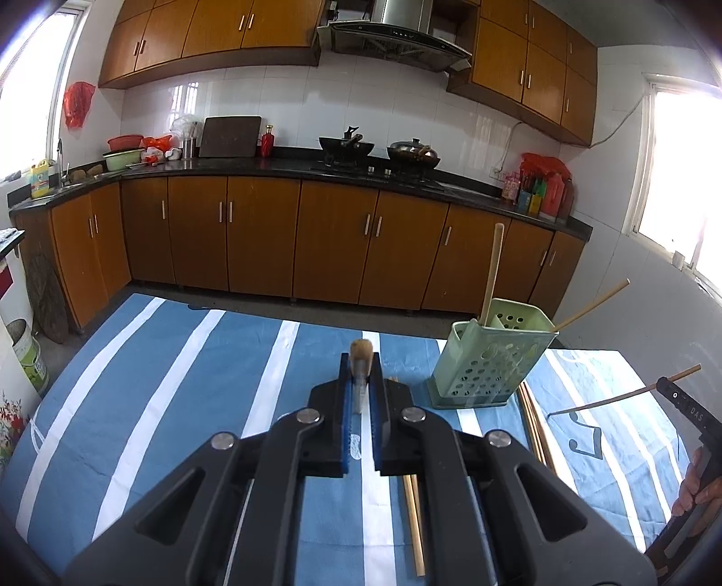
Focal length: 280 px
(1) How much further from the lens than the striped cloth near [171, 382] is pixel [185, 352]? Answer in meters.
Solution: 0.05m.
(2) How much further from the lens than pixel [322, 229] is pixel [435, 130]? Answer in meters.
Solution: 0.27m.
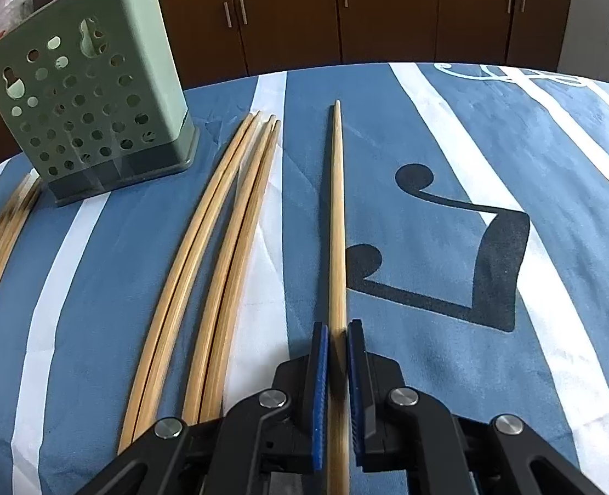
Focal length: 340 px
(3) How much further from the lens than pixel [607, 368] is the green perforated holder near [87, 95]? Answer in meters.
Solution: 0.07m.
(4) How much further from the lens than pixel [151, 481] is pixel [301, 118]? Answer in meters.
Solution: 0.20m.
